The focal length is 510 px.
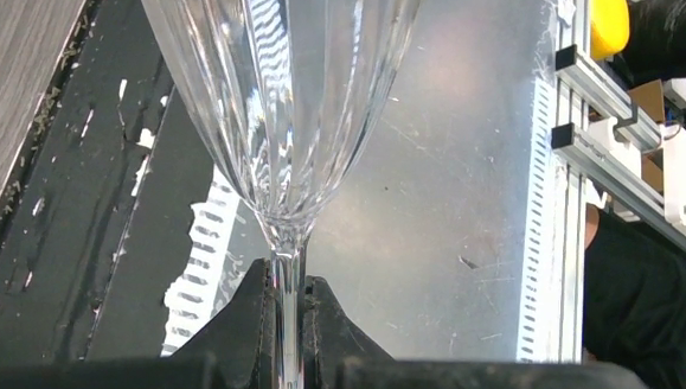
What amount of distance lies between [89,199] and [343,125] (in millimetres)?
249

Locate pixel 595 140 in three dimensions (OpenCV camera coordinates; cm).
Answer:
(31.2, -6.6, 66.1)

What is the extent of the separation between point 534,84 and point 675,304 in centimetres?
48.9

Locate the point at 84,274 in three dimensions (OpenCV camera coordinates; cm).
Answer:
(-14.9, 4.6, 28.2)

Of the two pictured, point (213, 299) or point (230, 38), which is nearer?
point (230, 38)

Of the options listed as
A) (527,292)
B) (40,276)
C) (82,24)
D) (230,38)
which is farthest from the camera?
(527,292)

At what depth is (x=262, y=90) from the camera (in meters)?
0.091

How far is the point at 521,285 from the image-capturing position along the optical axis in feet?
1.809

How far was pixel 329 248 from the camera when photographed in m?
0.395

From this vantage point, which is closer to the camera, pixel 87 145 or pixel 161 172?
pixel 87 145

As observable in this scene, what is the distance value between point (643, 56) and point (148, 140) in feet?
10.713

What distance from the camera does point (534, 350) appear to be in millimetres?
545

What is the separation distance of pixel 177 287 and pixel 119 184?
2.87 inches

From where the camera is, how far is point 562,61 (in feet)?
2.221

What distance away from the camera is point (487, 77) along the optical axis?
579 millimetres

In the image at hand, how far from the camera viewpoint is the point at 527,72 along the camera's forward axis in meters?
0.635

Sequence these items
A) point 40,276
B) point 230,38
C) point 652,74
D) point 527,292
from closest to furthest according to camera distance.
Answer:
point 230,38, point 40,276, point 527,292, point 652,74

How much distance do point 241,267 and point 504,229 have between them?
1.027 feet

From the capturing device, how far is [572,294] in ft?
2.021

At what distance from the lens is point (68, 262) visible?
277 mm

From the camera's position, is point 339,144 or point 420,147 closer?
point 339,144

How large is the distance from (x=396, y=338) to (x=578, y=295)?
1.030 feet

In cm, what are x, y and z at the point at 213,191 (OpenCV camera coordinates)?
(-8.8, -0.2, 34.2)
